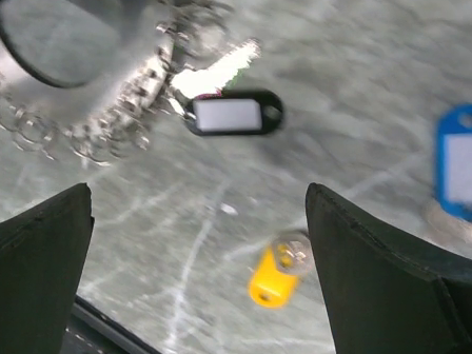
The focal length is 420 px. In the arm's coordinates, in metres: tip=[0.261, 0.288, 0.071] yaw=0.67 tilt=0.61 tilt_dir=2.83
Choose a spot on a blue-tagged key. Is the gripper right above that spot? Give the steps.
Blue-tagged key: at (468, 133)
Going straight down, the gripper lands at: (246, 139)
Offset right in the picture ~ 0.091 m
Offset up in the picture ~ 0.016 m
Picture right, in the arm's axes = (cos(yaw), sin(yaw)) = (cos(0.67), sin(0.67)) = (0.784, 0.621)
Picture up, in the arm's axes = (-sin(yaw), cos(yaw)) = (-0.621, 0.784)
Move = offset right * picture right + offset up * picture up = 0.091 * (0.784, 0.621) + 0.016 * (-0.621, 0.784) = (0.061, 0.069) m
Target = tip + move = (0.261, 0.288) + (0.061, 0.069) = (0.322, 0.357) m
Distance to move = sqrt(0.061**2 + 0.069**2) = 0.092 m
Lined up (within 0.02 m)? 0.092 >= 0.02, so no
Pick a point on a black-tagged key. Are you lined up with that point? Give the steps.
Black-tagged key: at (233, 112)
Going straight down, the gripper lands at: (246, 139)
Offset right in the picture ~ -0.006 m
Offset up in the picture ~ 0.013 m
Picture right, in the arm's axes = (cos(yaw), sin(yaw)) = (cos(0.67), sin(0.67)) = (0.784, 0.621)
Picture up, in the arm's axes = (-sin(yaw), cos(yaw)) = (-0.621, 0.784)
Move = offset right * picture right + offset up * picture up = -0.006 * (0.784, 0.621) + 0.013 * (-0.621, 0.784) = (-0.013, 0.006) m
Target = tip + move = (0.261, 0.288) + (-0.013, 0.006) = (0.248, 0.294) m
Distance to move = sqrt((-0.013)**2 + 0.006**2) = 0.014 m
Lined up (within 0.02 m)? 0.014 < 0.02, so yes
